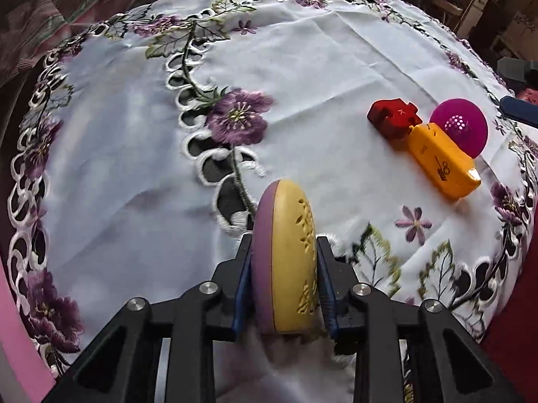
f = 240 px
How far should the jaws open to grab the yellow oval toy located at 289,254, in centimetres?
Approximately 2.7 centimetres.
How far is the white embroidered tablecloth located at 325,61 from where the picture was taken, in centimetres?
Approximately 22.5 centimetres.
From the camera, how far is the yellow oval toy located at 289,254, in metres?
Approximately 0.085 metres.
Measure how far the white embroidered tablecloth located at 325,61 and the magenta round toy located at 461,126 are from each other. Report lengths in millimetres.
Approximately 146 millimetres.
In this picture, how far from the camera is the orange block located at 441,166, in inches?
Approximately 6.0 inches.
